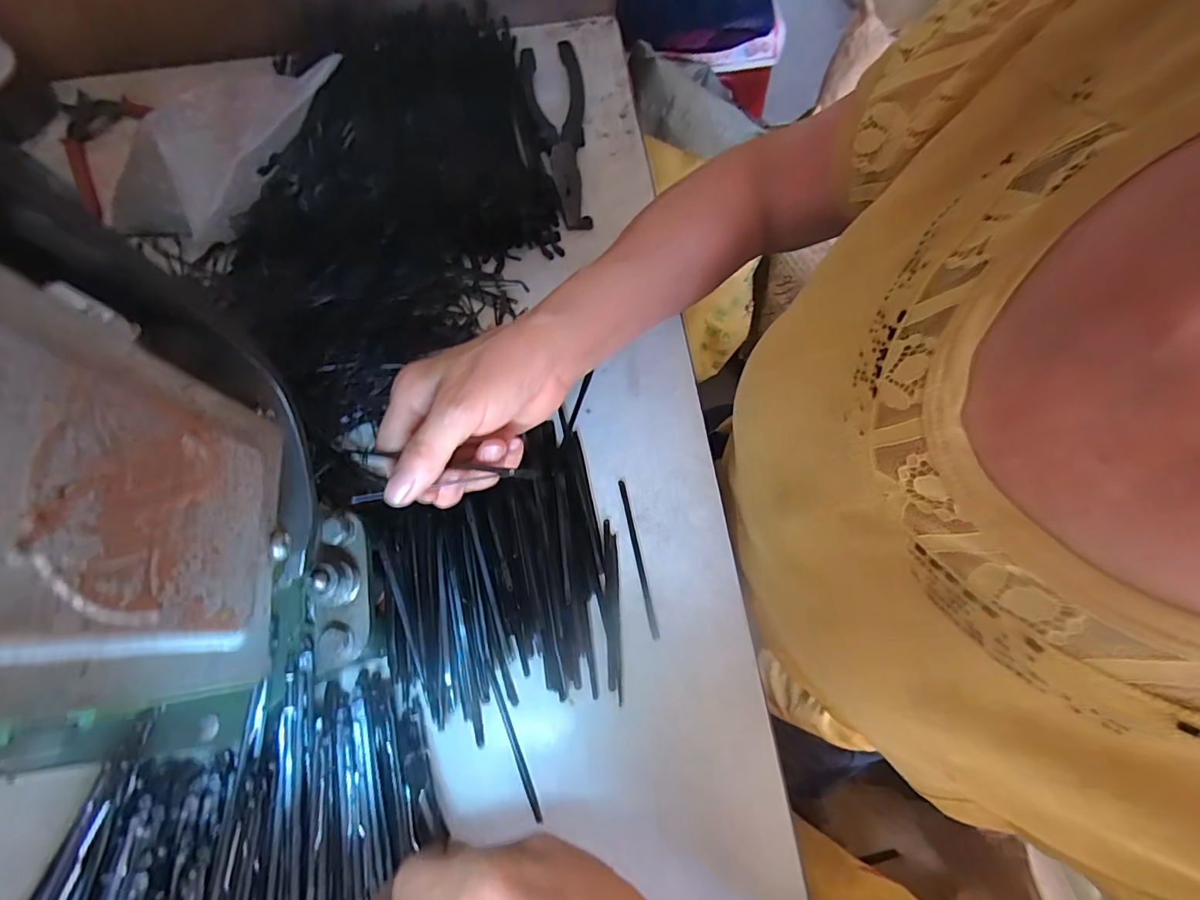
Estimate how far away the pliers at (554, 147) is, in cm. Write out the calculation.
Opposite edges: (530, 48), (576, 230)
Real size across the line of sight ≈ 15.5 cm
Size in pixels = √((576 - 530)² + (230 - 48)²) = 188 px
Focal length ≈ 510 px
Depth = focal length × real size / size in pixels = 510 × 15.5 / 188 = 42.0 cm
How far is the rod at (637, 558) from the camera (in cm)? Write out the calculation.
Opposite edges: (620, 479), (656, 638)
Real size across the line of sight ≈ 10.4 cm
Size in pixels = √((656 - 620)² + (638 - 479)²) = 163 px
Depth = focal length × real size / size in pixels = 510 × 10.4 / 163 = 32.5 cm
